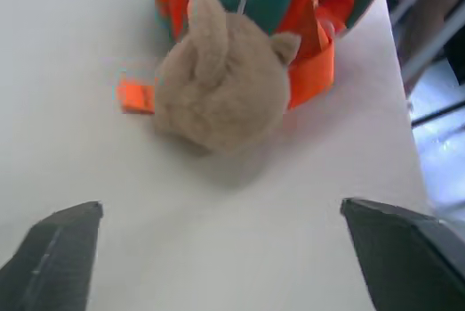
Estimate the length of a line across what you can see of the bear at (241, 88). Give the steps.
Real size ≈ 7.1 cm
Opposite edges: (168, 53), (285, 109)
Size in the image = √((285 − 168)² + (109 − 53)²) = 130 px
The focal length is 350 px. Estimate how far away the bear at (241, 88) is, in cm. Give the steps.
Depth = focal length × real size ÷ size in the image = 350 × 7.1 ÷ 130 = 19.1 cm
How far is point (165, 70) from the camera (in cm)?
19.6
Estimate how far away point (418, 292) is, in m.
0.07
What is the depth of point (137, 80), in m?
0.25
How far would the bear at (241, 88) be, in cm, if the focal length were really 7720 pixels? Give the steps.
Depth = focal length × real size ÷ size in the image = 7720 × 7.1 ÷ 130 = 421.6 cm
